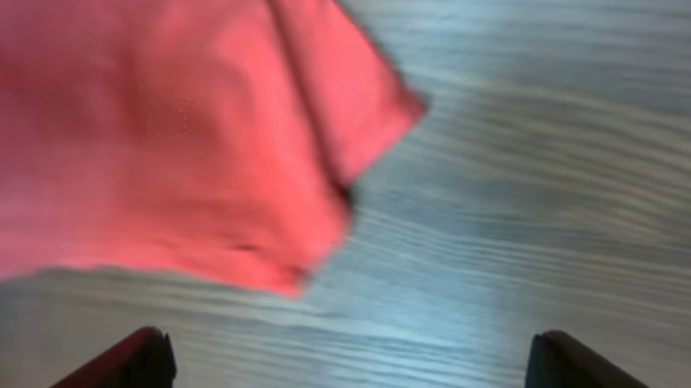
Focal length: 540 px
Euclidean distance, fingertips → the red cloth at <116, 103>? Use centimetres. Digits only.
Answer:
28.3
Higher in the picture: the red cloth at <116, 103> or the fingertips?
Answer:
the red cloth at <116, 103>
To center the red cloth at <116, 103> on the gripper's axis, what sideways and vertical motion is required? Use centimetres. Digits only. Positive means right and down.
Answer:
-14.5, 3.3
